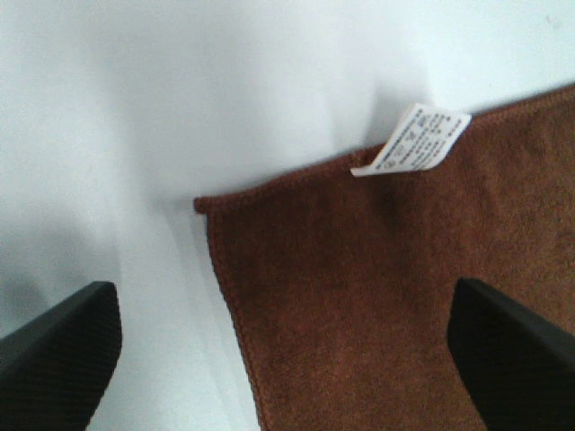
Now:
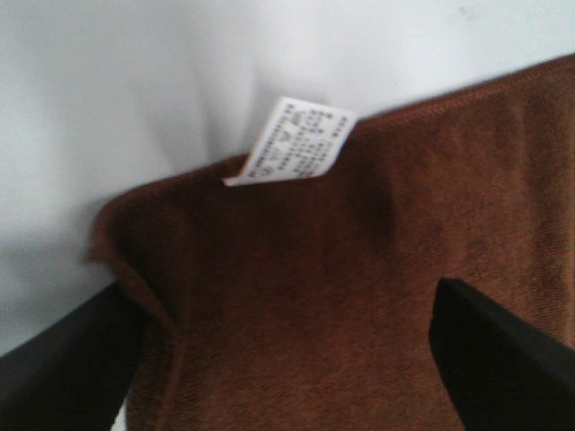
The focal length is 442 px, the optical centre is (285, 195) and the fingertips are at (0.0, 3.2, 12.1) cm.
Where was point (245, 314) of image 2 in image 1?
[365, 286]
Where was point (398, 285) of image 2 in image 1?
[495, 269]
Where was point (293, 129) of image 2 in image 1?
[418, 130]
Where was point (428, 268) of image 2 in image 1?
[522, 254]
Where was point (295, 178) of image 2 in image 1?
[410, 170]
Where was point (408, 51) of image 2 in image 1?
[502, 56]
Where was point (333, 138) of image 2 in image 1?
[447, 137]
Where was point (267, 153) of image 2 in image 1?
[393, 149]
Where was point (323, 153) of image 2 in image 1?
[437, 149]
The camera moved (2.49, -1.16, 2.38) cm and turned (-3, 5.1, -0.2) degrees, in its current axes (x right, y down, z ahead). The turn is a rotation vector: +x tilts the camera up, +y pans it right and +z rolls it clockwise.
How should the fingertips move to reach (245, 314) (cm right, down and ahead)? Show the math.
Same point in image 1: (365, 286)
Lens distortion: small
Without the rotation = (365, 286) rotated by (3, -5.1, 0.2) degrees = (324, 261)
Disparity in x = 324 - 245 = 79 px
Pixels from centre = 324 - 285 = 39 px
Depth = (focal length · move right - pixels from centre · move ahead) / disparity = (442 · 2.49 - 39 · 2.38) / 79 = (1100.58 - 92.82) / 79 = 1007.76 / 79 = 12.8 cm
Right of the camera = (x - centre x) · depth / focal length = (245 - 285) · 12.8 / 442 = -1.2 cm
Down from the camera = (y - centre y) · depth / focal length = (314 - 195) · 12.8 / 442 = 3.4 cm
Offset = (right, down, depth) - fingertips = (-1.2, 3.4, 12.8) - (0.0, 3.2, 12.1) = (-1.2, 0.2, 0.7) cm
If I closed now, would that point be between the fingertips? maybe
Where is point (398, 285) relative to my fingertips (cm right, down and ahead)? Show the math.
Same point in image 1: (495, 269)
Lens distortion: small
Without the rotation = (495, 269) rotated by (3, -5.1, 0.2) degrees = (447, 244)
Disparity in x = 447 - 398 = 49 px
Pixels from centre = 447 - 285 = 162 px
Depth = (focal length · move right - pixels from centre · move ahead) / disparity = (442 · 2.49 - 162 · 2.38) / 49 = (1100.58 - 385.56) / 49 = 715.02 / 49 = 14.6 cm
Right of the camera = (x - centre x) · depth / focal length = (398 - 285) · 14.6 / 442 = 3.7 cm
Down from the camera = (y - centre y) · depth / focal length = (285 - 195) · 14.6 / 442 = 3.0 cm
Offset = (right, down, depth) - fingertips = (3.7, 3.0, 14.6) - (0.0, 3.2, 12.1) = (3.7, -0.2, 2.5) cm
If I closed now, would that point be between the fingertips? no
